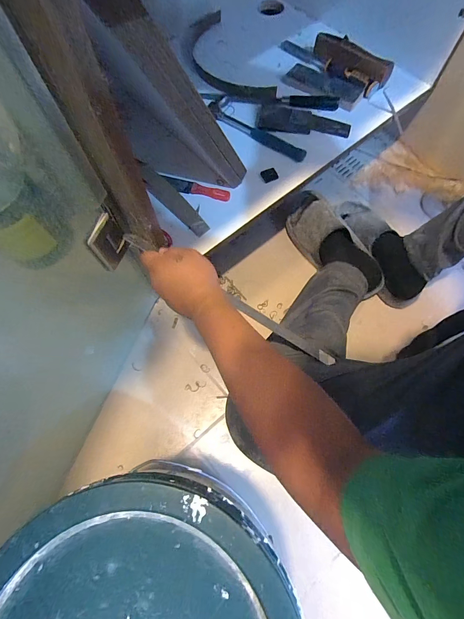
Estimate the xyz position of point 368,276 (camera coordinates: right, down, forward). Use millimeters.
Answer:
(299, -73, 673)

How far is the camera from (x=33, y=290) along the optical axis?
0.749 meters

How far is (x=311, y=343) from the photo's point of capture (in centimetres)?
44.3

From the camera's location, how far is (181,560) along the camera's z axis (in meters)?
0.278

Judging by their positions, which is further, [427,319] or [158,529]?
[427,319]

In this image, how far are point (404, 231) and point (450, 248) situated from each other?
21.1 centimetres

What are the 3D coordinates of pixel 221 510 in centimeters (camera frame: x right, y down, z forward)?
(-1.0, 18.6, 28.4)

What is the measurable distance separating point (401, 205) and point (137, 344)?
76.6 centimetres

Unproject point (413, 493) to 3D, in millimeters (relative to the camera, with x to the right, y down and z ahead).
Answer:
(107, 109, 181)

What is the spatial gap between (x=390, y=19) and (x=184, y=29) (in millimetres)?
592

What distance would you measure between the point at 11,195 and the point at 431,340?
2.675 ft

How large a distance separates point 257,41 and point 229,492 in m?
1.223

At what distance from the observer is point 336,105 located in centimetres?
70.3

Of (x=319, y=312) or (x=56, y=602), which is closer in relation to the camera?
(x=56, y=602)

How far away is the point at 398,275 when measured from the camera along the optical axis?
0.656 meters

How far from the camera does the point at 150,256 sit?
1.363 ft

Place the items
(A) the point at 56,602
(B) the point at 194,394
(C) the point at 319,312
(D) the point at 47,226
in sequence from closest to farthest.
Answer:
(A) the point at 56,602 → (C) the point at 319,312 → (B) the point at 194,394 → (D) the point at 47,226

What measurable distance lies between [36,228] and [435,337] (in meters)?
0.804

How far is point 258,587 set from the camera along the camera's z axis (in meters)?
0.264

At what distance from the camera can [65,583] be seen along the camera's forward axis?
0.895ft

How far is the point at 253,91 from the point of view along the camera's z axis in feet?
2.337

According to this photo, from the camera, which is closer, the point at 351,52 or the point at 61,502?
the point at 61,502

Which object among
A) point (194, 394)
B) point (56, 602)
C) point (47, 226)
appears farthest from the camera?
point (47, 226)
